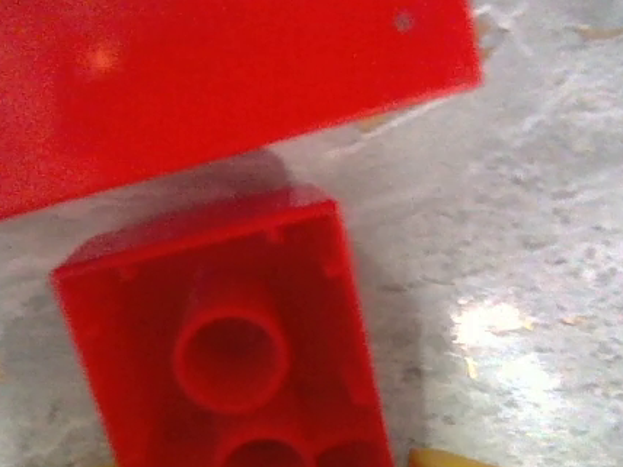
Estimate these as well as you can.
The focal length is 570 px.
<question>Locate a red brick with one point.</question>
<answer>(239, 399)</answer>
<question>What distance separates the spot at pixel (495, 205) from the spot at pixel (220, 186), in centimeters? Write numbers in words.</question>
<answer>Four centimetres.</answer>
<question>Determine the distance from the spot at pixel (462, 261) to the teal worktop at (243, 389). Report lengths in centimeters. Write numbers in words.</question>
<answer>No teal worktop in this image.</answer>
